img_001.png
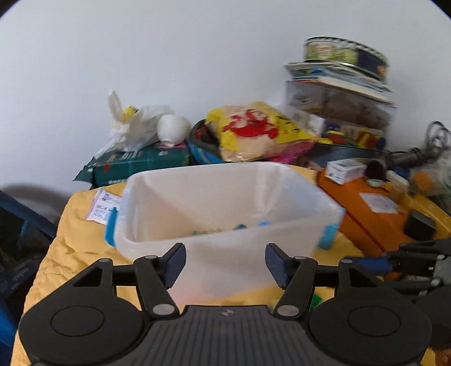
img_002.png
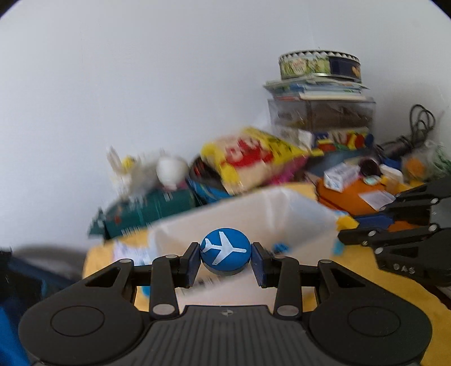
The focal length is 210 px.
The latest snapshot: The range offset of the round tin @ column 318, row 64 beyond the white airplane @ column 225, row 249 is 266mm.
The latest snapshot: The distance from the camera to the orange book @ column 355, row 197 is 416mm.
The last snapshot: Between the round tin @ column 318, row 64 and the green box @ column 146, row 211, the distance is 591mm.
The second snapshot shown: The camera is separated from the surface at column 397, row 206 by 158mm.
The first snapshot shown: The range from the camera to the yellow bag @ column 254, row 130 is 465mm.
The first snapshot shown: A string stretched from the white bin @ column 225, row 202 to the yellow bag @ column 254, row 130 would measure 197mm.
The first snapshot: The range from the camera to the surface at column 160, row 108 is 532mm.
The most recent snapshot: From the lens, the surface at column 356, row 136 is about 535mm away.
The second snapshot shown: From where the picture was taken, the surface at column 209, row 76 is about 609mm away.
